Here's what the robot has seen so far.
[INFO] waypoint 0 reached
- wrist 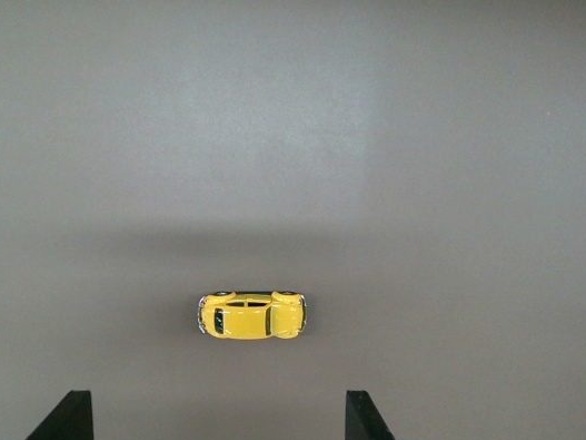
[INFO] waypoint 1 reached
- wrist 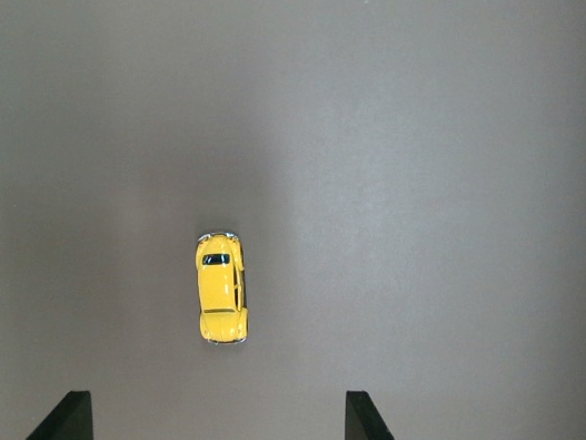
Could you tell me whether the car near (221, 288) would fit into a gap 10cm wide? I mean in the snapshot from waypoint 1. yep
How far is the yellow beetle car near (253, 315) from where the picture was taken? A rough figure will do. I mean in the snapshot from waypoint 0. 43cm
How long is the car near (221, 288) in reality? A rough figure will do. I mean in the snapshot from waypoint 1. 11cm
